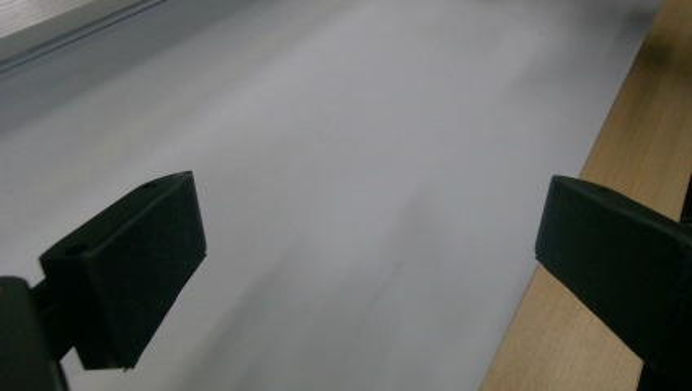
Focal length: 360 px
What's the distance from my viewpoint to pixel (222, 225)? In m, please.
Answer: ~0.14 m.
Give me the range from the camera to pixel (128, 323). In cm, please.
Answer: ~7 cm.
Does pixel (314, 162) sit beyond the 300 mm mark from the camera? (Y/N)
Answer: N.
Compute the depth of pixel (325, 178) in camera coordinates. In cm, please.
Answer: ~16 cm.
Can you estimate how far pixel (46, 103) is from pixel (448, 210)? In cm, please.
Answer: ~19 cm.
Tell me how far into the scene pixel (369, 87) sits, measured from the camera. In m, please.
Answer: ~0.19 m.
